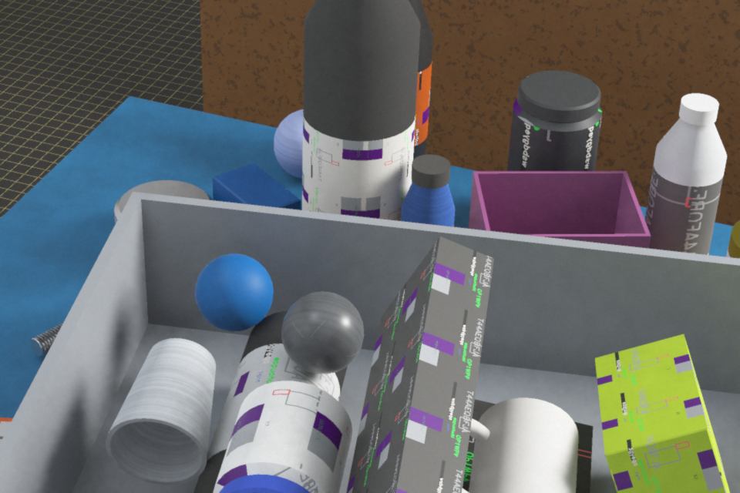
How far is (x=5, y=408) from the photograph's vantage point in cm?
115.0

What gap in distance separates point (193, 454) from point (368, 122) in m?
0.297

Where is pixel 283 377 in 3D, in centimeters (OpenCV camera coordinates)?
(-5.9, 8.9, 106.4)

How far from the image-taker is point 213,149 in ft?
4.826

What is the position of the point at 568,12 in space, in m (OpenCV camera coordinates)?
(0.197, -0.233, 1.546)

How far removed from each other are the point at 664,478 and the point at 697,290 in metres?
0.238

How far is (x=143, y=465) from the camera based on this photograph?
3.375 feet

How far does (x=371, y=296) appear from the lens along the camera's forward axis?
1187mm

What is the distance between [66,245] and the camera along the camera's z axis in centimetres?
132.9

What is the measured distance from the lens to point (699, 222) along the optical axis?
1.286 meters

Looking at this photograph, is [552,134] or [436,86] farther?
[436,86]

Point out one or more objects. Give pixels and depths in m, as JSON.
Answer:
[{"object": "mug", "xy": [524, 449], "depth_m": 0.952}]

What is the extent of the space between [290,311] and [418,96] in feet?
1.251

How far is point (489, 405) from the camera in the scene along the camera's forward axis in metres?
1.088

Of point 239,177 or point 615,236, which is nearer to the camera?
point 615,236

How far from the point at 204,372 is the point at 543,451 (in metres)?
0.235

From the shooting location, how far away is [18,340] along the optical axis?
121.8cm

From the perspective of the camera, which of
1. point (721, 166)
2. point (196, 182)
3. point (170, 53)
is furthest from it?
point (170, 53)
